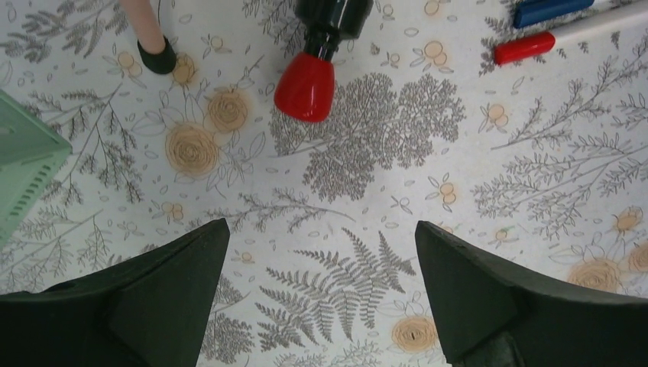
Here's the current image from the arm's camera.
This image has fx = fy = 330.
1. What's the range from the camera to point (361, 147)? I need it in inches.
Somewhere near 9.1 in.
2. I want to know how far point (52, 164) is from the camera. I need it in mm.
I'd say 234 mm.
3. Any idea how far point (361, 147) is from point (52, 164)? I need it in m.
Around 0.222 m, point to point.
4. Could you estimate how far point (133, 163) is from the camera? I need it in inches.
9.6 in or so.
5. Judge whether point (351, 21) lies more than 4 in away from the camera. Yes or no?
Yes
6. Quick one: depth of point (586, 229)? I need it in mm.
It's roughly 244 mm from the lens.
